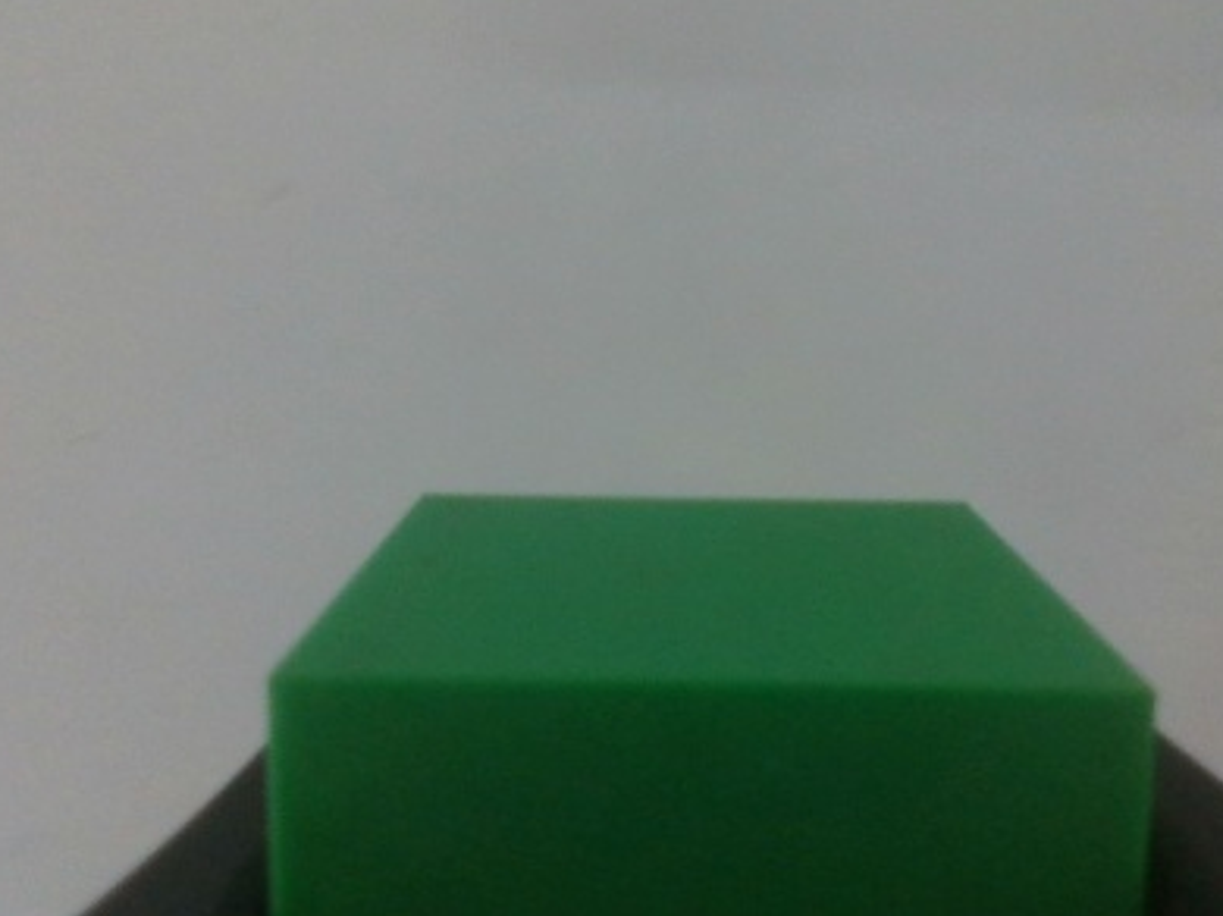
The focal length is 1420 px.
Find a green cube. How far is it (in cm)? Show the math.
Location: (713, 745)
Edges: (271, 745), (1152, 745)
Size in the image = 1152 − 271 = 881 px
Physical size ≈ 5.4 cm
Distance = focal length × physical size ÷ size in the image = 1420 × 5.4 ÷ 881 = 8.7 cm
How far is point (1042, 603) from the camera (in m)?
0.118
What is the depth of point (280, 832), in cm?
8.4
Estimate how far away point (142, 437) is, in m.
0.266
